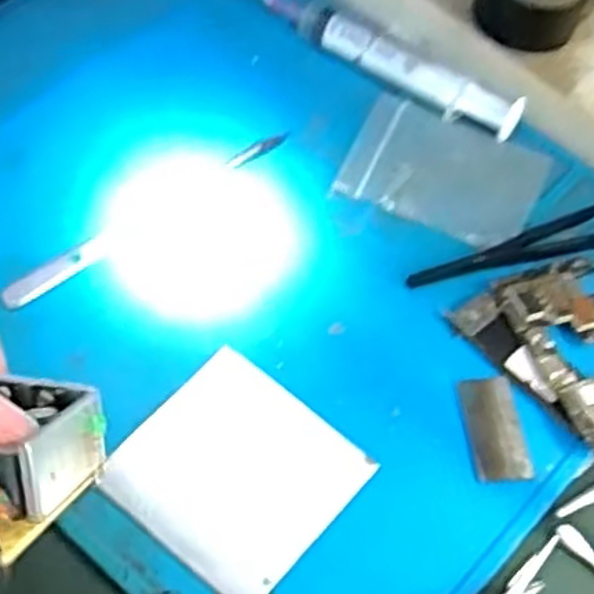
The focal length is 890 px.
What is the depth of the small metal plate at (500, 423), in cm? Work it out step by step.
Endpoints: (480, 378), (507, 482)
True span ≈ 3.6 cm
Apparent span = √((507 − 480)² + (482 − 378)²) = 107 px
Depth = focal length × true span / apparent span = 890 × 3.6 / 107 = 29.9 cm
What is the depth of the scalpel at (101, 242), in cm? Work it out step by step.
Endpoints: (3, 304), (283, 136)
True span ≈ 12.3 cm
Apparent span = √((283 − 3)² + (304 − 136)²) = 327 px
Depth = focal length × true span / apparent span = 890 × 12.3 / 327 = 33.5 cm
